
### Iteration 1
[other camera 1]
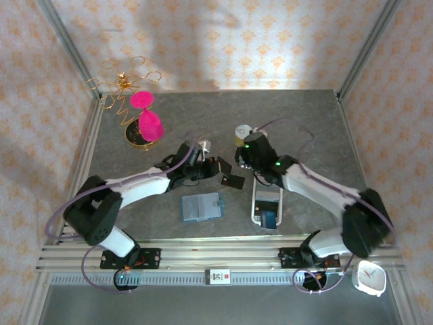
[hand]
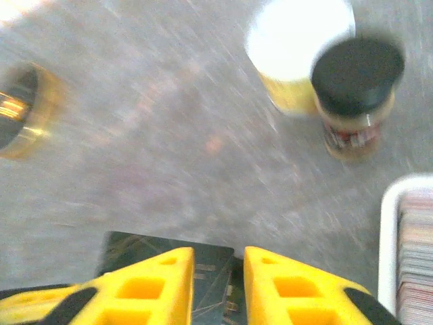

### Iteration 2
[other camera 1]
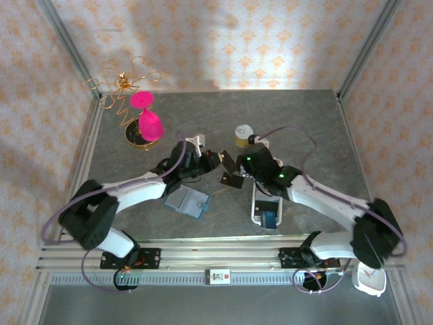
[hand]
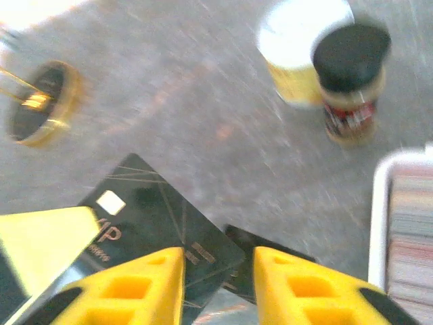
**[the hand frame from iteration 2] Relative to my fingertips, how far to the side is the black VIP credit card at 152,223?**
3.5 cm left.

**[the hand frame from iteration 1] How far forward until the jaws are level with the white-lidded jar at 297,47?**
13.7 cm.

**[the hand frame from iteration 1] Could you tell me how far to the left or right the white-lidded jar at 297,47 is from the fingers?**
5.6 cm right.

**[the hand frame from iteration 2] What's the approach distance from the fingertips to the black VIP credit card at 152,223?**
4.2 cm.

